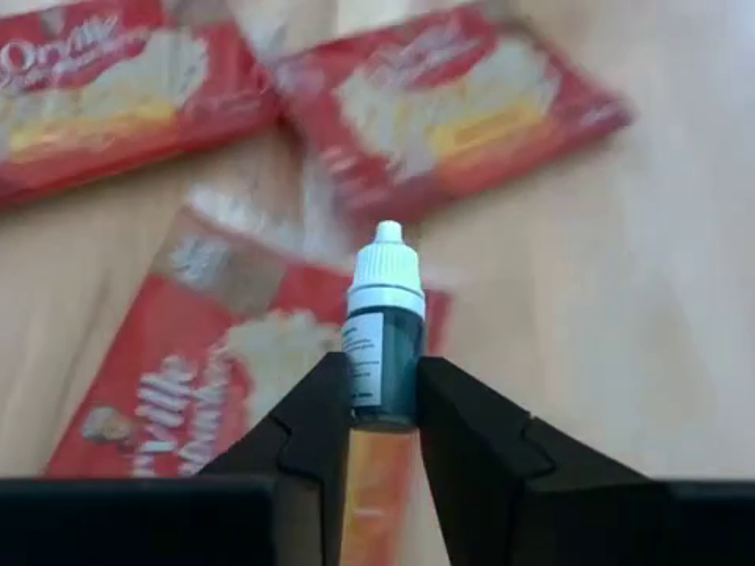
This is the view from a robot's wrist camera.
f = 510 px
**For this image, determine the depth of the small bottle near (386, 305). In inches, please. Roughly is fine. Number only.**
4

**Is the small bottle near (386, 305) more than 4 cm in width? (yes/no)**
No

